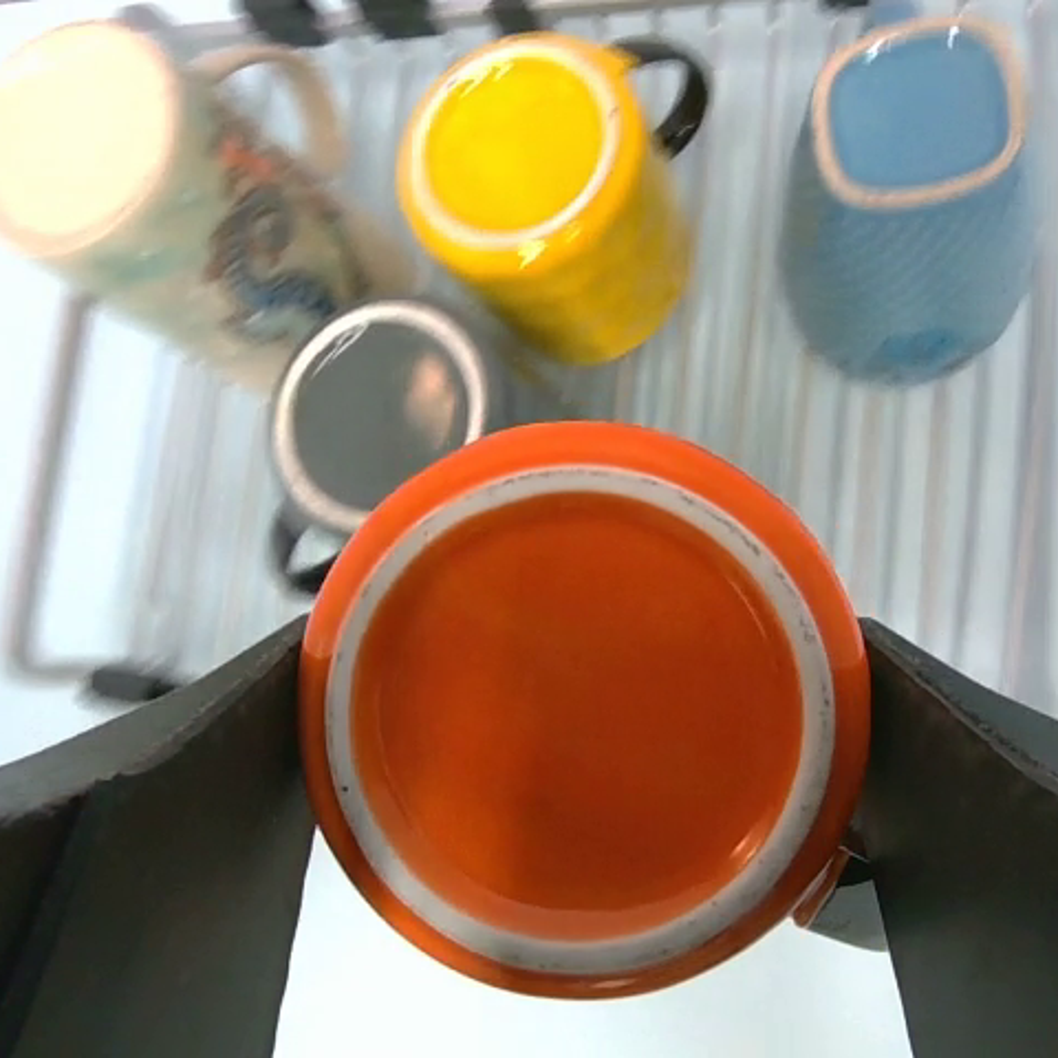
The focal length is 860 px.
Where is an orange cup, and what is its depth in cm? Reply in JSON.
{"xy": [585, 666], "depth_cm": 11.9}
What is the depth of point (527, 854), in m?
0.119
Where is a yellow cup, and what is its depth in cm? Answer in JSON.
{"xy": [536, 192], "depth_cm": 26.6}
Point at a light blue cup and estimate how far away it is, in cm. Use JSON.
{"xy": [909, 210], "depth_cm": 22.1}
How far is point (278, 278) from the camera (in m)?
0.296
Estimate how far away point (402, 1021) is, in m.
0.374
